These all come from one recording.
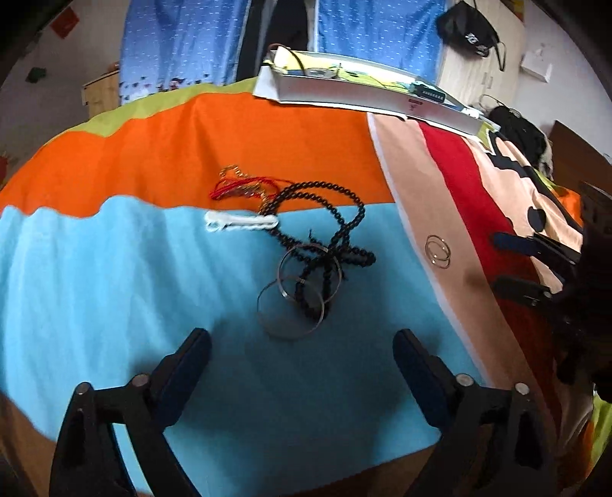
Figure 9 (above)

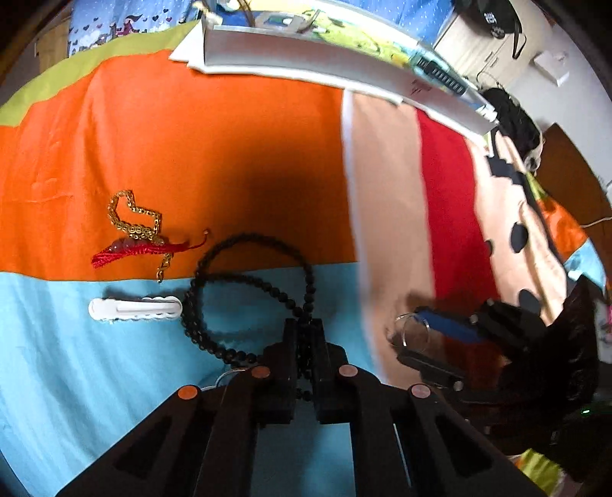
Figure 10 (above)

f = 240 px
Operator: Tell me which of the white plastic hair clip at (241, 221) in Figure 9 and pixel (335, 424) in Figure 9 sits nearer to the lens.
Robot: pixel (335, 424) in Figure 9
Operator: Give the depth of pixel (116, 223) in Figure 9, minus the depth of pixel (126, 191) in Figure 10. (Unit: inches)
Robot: 1.3 in
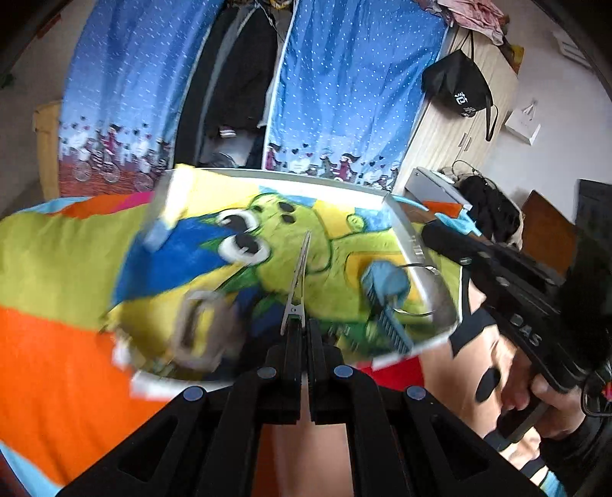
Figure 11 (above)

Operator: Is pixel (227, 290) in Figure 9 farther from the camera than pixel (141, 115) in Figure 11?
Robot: nope
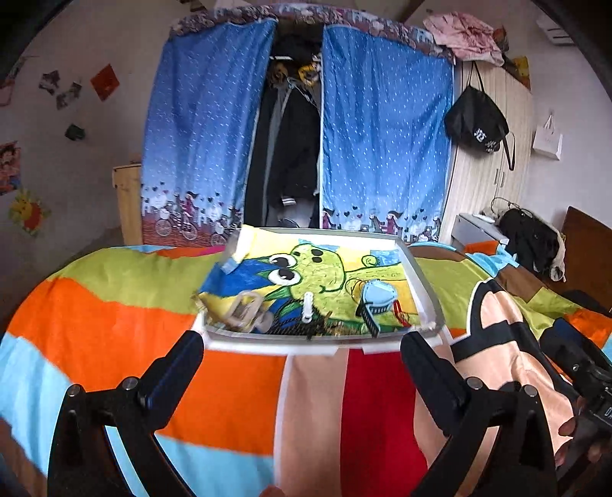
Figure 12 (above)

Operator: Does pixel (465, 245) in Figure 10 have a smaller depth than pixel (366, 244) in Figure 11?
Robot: yep
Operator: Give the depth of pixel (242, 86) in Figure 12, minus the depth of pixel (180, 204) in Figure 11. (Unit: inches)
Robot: 22.7 in
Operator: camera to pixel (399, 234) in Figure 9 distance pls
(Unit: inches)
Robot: 7.6 in
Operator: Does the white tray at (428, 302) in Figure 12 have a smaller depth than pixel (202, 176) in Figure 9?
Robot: nope
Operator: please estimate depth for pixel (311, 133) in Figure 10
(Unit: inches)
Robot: 5.6 in
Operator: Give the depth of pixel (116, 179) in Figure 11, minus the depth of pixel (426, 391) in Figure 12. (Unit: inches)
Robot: 26.2 in
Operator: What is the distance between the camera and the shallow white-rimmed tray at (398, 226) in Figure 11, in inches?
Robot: 14.0 in
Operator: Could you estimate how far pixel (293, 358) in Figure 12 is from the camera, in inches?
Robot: 11.7 in
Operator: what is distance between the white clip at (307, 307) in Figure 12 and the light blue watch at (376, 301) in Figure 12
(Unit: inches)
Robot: 4.1 in
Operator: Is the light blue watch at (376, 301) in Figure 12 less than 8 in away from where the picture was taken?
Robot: nope
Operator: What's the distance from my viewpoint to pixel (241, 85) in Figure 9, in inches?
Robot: 10.7 in
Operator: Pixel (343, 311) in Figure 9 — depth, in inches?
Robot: 6.2 in
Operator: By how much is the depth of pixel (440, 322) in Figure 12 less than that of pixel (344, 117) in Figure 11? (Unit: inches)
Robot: 21.6 in
